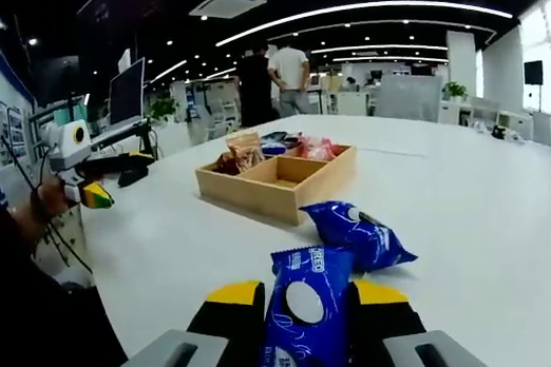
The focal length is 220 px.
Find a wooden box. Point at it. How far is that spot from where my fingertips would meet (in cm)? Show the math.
Where the fingertips would meet: pixel (325, 272), depth ≈ 12.8 cm
Wooden box: pixel (271, 189), depth ≈ 26.4 cm
Forward = object depth - fingertip depth = 26.4 - 12.8 = 13.6 cm
Right of the fingertips ≈ -5.3 cm
Down from the fingertips ≈ -4.7 cm
Straight-line distance = √(forward² + right² + down²) = √(13.6² + (-5.3)² + (-4.7)²) = 15.3 cm
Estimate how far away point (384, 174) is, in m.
0.387
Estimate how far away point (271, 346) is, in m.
0.066
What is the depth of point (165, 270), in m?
0.192
